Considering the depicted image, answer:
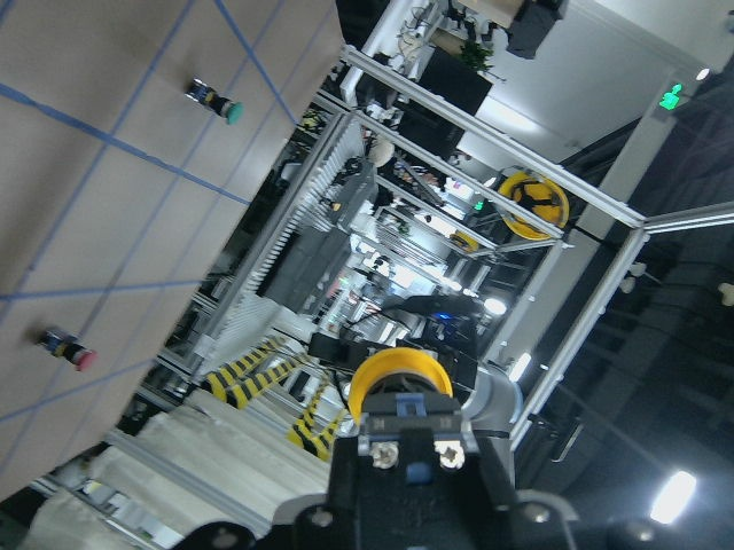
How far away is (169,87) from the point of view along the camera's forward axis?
795mm

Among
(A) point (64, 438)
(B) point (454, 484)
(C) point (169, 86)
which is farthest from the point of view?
(A) point (64, 438)

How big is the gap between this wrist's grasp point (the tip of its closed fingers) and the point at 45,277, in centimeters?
78.1

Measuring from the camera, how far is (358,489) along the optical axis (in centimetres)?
13.3

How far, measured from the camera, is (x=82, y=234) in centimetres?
79.3

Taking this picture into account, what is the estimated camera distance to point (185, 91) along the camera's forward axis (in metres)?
0.835

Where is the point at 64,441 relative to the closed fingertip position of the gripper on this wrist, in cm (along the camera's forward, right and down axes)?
(89.4, -61.9, 27.0)

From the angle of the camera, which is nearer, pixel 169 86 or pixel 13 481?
pixel 169 86

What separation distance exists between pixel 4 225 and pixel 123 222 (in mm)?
225

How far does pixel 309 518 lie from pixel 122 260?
91.7cm

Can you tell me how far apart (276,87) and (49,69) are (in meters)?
0.558

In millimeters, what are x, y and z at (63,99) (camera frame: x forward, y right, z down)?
(630, -364, -212)

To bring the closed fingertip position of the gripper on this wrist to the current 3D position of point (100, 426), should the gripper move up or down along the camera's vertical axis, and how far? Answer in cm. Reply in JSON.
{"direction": "down", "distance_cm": 27.3}

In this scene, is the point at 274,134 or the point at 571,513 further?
the point at 274,134

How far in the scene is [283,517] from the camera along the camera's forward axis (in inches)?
5.38

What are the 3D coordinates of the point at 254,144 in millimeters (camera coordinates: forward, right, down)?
(1147, -250, -285)

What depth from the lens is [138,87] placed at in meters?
0.734

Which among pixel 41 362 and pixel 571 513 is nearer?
pixel 571 513

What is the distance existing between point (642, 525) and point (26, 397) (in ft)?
3.301

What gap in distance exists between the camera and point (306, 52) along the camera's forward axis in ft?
3.774

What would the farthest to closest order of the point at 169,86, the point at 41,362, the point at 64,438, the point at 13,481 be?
the point at 64,438, the point at 13,481, the point at 41,362, the point at 169,86

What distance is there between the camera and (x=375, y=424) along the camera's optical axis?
0.146 metres

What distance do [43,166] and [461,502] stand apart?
71.0 cm

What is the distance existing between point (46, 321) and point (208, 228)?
1.312ft

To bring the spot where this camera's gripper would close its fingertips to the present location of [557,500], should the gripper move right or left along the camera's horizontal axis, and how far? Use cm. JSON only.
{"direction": "right", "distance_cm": 2.9}

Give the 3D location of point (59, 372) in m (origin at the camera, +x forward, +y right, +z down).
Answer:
(0.924, -0.541, 0.167)

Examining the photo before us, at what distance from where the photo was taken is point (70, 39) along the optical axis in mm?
600
